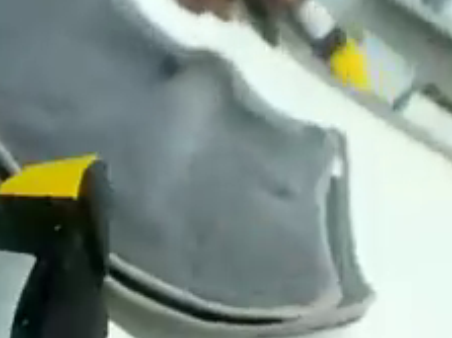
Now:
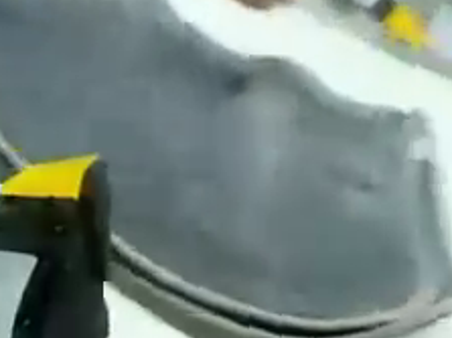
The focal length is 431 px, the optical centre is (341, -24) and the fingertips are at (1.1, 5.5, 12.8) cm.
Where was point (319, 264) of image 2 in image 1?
[229, 253]
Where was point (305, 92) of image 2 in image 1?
[232, 90]
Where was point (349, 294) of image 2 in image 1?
[256, 287]
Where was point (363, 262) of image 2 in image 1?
[272, 259]
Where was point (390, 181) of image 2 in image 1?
[305, 191]
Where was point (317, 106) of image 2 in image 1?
[243, 108]
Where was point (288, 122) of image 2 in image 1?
[214, 114]
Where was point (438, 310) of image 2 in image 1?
[346, 313]
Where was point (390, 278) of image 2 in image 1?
[296, 278]
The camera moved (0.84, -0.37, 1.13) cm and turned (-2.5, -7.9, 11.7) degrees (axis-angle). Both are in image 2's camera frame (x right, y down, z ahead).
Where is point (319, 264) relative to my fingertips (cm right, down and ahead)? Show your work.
Same point in image 1: (229, 253)
Lens distortion: too large to triangulate
Estimated depth ≈ 16.1 cm
Right of the camera ≈ -1.0 cm
Down from the camera ≈ 12.9 cm
From the fingertips = (right, down, depth) - fingertips = (-1.0, 12.9, 16.1) - (1.1, 5.5, 12.8) = (-2.1, 7.4, 3.3) cm
Would closing now pinch that exact spot? no
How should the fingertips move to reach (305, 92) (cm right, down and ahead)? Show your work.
Same point in image 1: (232, 90)
Lens distortion: too large to triangulate
Estimated depth ≈ 37.9 cm
Right of the camera ≈ -3.3 cm
Down from the camera ≈ 10.5 cm
From the fingertips = (right, down, depth) - fingertips = (-3.3, 10.5, 37.9) - (1.1, 5.5, 12.8) = (-4.4, 5.0, 25.1) cm
Would closing now pinch that exact spot? no
